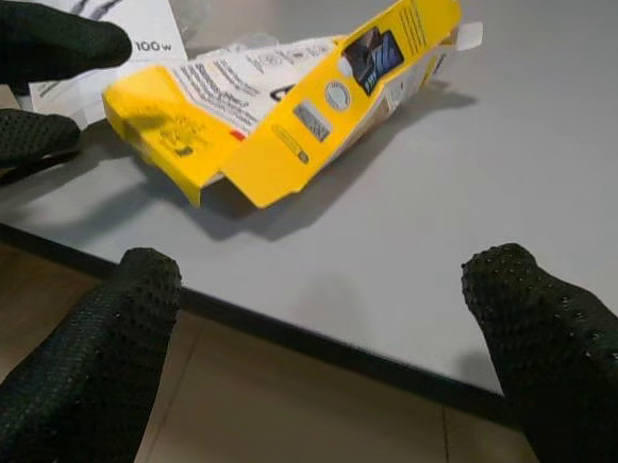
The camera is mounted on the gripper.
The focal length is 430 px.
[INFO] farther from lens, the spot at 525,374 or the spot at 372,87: The spot at 372,87.
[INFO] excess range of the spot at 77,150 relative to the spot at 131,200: 4.0cm.
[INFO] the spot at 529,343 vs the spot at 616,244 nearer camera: The spot at 529,343.
